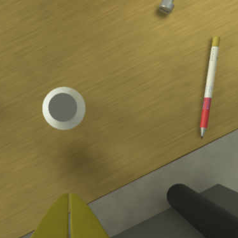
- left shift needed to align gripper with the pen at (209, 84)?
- No
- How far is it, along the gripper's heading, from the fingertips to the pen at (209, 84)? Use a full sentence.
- The remaining forward travel before the fingers are even with the pen at (209, 84) is 23.1 cm.
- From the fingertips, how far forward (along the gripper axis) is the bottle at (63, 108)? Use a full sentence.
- Depth-wise, along the approach, the bottle at (63, 108) lies in front of the fingers by 13.8 cm.
